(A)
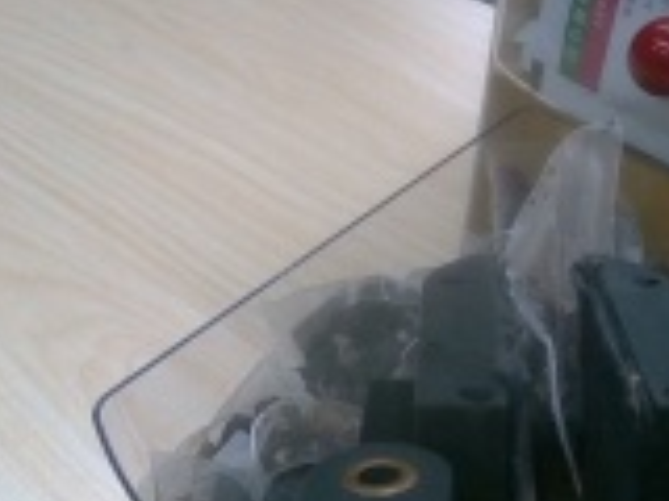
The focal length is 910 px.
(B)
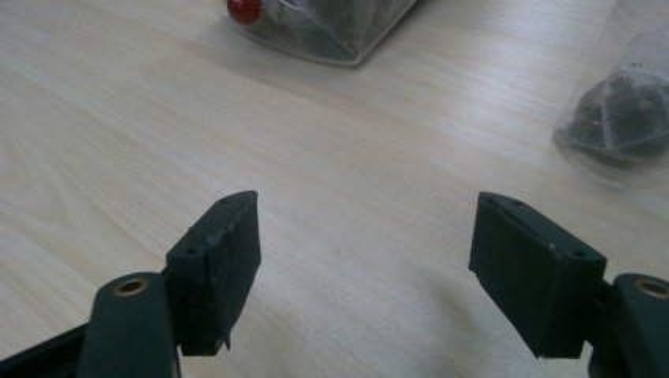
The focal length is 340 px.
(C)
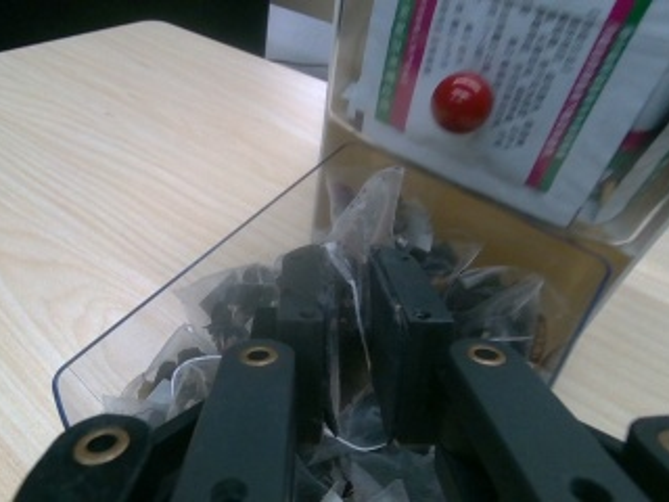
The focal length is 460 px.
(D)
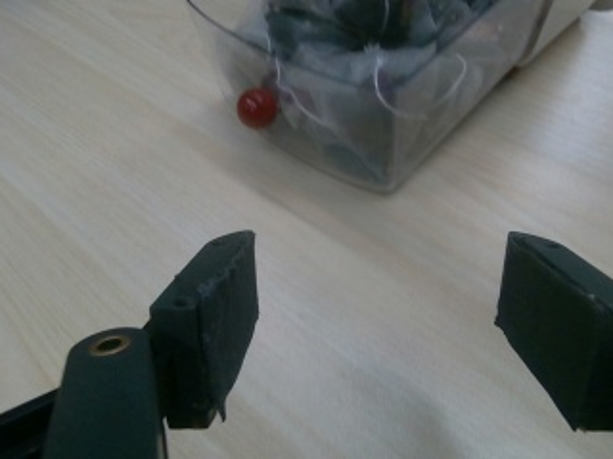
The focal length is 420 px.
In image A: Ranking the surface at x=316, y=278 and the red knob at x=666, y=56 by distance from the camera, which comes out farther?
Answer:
the surface at x=316, y=278
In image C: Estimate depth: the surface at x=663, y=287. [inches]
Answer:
11.9 inches
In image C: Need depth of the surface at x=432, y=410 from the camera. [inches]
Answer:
3.1 inches
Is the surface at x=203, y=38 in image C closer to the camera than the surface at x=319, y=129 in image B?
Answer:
no
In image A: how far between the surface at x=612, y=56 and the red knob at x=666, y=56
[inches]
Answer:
0.9 inches
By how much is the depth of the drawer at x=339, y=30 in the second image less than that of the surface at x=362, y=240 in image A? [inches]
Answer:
2.8 inches
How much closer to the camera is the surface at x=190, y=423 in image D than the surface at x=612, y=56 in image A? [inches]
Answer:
5.4 inches
